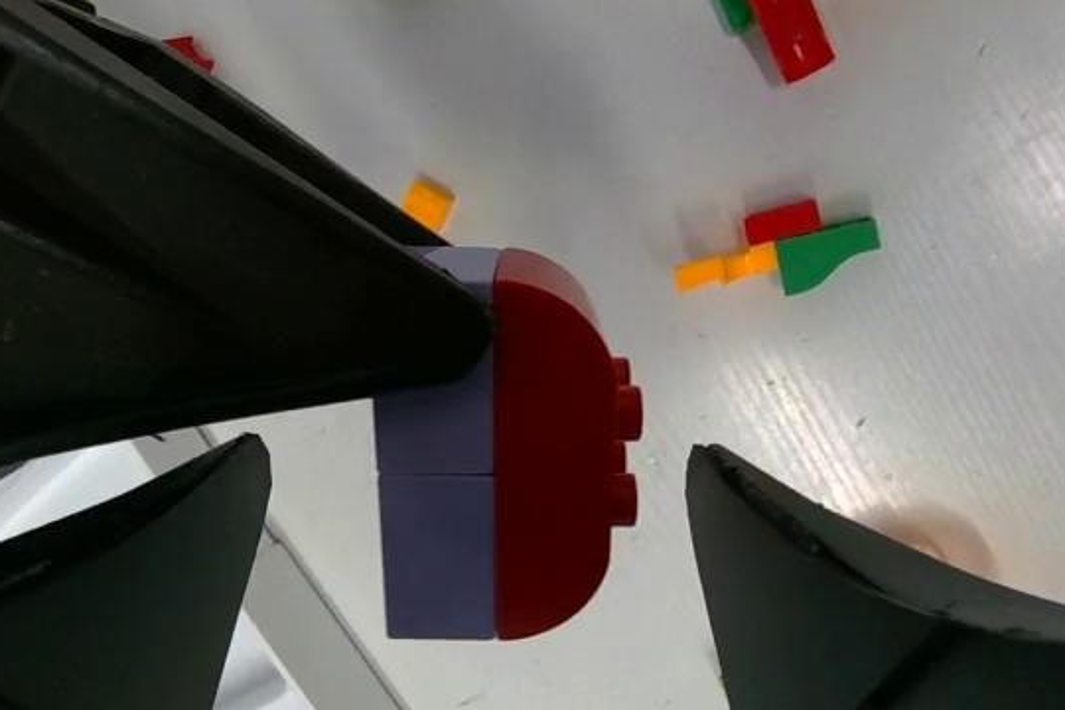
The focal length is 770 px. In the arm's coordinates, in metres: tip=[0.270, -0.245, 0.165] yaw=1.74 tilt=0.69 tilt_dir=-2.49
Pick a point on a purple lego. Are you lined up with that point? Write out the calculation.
Purple lego: pixel (436, 519)
Where the gripper would land if it went straight down: (475, 459)
Gap right in the picture ≈ 0.004 m
Gap up in the picture ≈ 0.000 m
Picture right, in the arm's axes = (cos(yaw), sin(yaw)) = (cos(1.74), sin(1.74)) = (-0.168, 0.986)
Picture up, in the arm's axes = (-sin(yaw), cos(yaw)) = (-0.986, -0.168)
Move = gap right × picture right + gap up × picture up = 0.004 × (-0.168, 0.986) + 0.000 × (-0.986, -0.168) = (-0.001, 0.004) m
Goal = tip + move = (0.270, -0.245) + (-0.001, 0.004) = (0.269, -0.241) m
Distance to move = √((-0.001)² + 0.004²) = 0.004 m
Lined up (within 0.02 m)? 0.004 < 0.02, so yes
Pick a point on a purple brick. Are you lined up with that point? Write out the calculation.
Purple brick: pixel (432, 430)
Where the gripper would land if it went straight down: (475, 459)
Gap right in the picture ≈ 0.004 m
Gap up in the picture ≈ 0.016 m
Picture right, in the arm's axes = (cos(yaw), sin(yaw)) = (cos(1.74), sin(1.74)) = (-0.168, 0.986)
Picture up, in the arm's axes = (-sin(yaw), cos(yaw)) = (-0.986, -0.168)
Move = gap right × picture right + gap up × picture up = 0.004 × (-0.168, 0.986) + 0.016 × (-0.986, -0.168) = (-0.016, 0.001) m
Goal = tip + move = (0.270, -0.245) + (-0.016, 0.001) = (0.254, -0.244) m
Distance to move = √((-0.016)² + 0.001²) = 0.016 m
Lined up (within 0.02 m)? 0.016 < 0.02, so yes
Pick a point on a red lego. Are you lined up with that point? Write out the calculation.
Red lego: pixel (781, 2)
Where the gripper would land if it went straight down: (475, 459)
Gap right in the picture ≈ 0.041 m
Gap up in the picture ≈ 0.102 m
Picture right, in the arm's axes = (cos(yaw), sin(yaw)) = (cos(1.74), sin(1.74)) = (-0.168, 0.986)
Picture up, in the arm's axes = (-sin(yaw), cos(yaw)) = (-0.986, -0.168)
Move = gap right × picture right + gap up × picture up = 0.041 × (-0.168, 0.986) + 0.102 × (-0.986, -0.168) = (-0.107, 0.023) m
Goal = tip + move = (0.270, -0.245) + (-0.107, 0.023) = (0.163, -0.222) m
Distance to move = √((-0.107)² + 0.023²) = 0.109 m
Lined up (within 0.02 m)? 0.109 ≥ 0.02, so no
